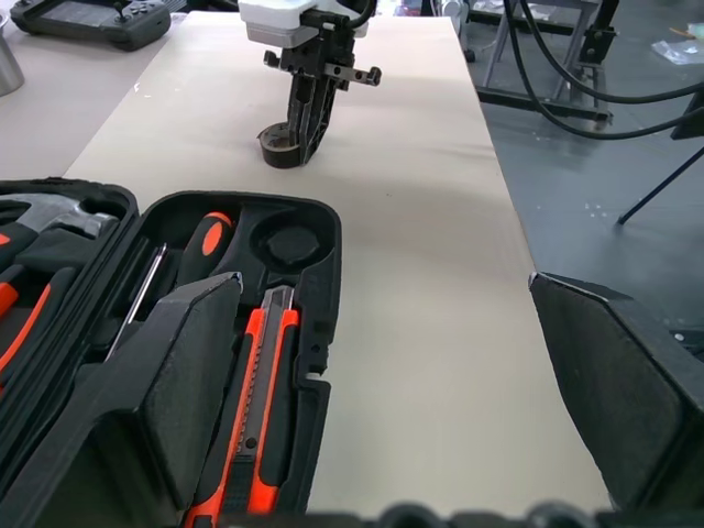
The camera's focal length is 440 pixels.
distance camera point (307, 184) 36.7 cm
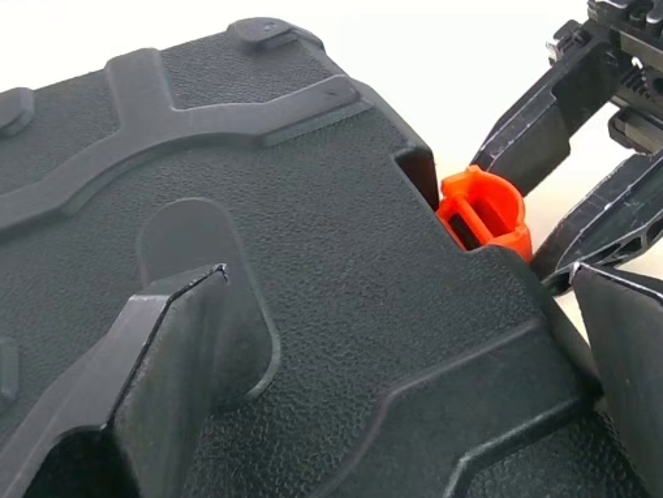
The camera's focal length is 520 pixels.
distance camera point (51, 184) 15.7 cm
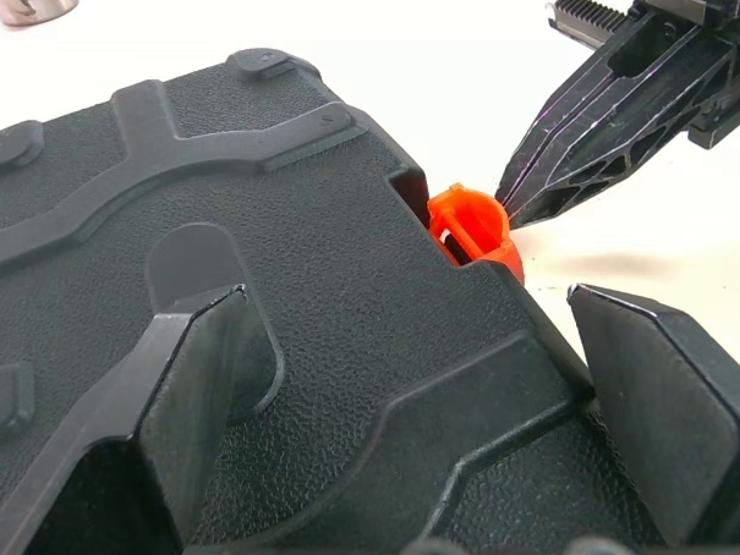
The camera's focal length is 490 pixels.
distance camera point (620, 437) 8.3 cm
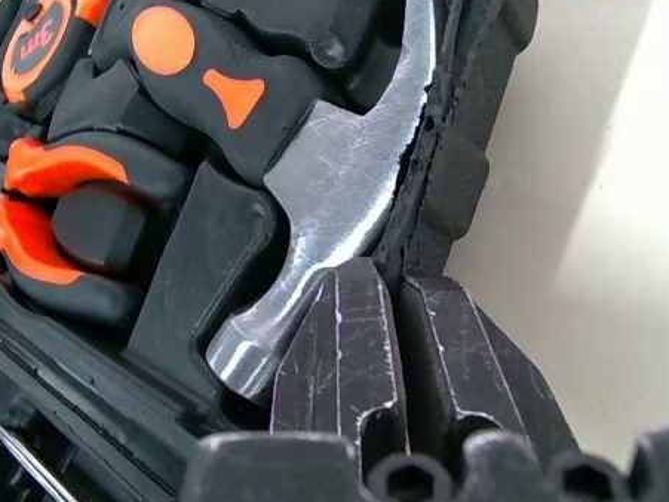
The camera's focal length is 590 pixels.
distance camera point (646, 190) 11.5 cm
